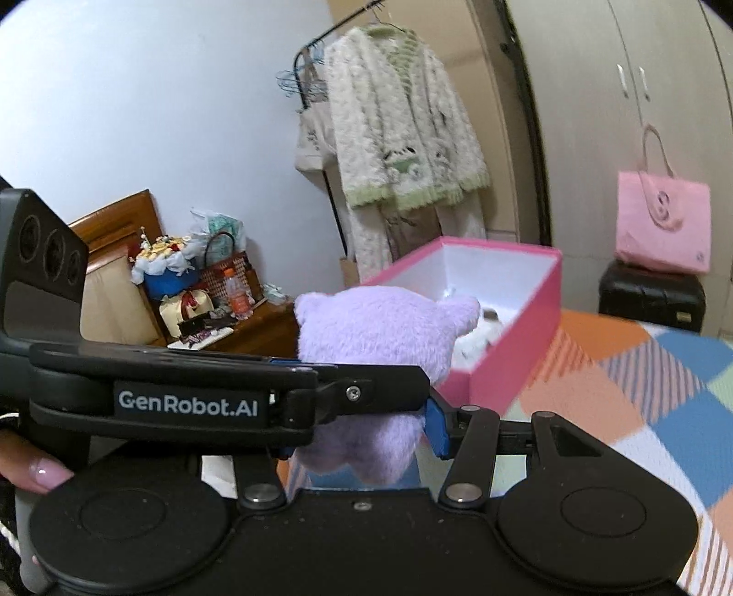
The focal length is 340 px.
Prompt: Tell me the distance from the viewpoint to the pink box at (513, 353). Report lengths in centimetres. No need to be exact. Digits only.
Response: 30

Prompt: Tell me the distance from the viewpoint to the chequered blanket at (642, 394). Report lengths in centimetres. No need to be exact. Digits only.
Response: 28

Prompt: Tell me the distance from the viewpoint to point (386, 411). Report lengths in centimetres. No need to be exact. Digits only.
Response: 11

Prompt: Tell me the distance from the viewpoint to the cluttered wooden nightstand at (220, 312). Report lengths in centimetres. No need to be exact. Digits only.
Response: 112

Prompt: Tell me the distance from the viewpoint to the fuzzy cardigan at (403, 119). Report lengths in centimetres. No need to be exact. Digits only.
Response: 91

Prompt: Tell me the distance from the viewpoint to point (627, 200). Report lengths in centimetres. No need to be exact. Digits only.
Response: 71

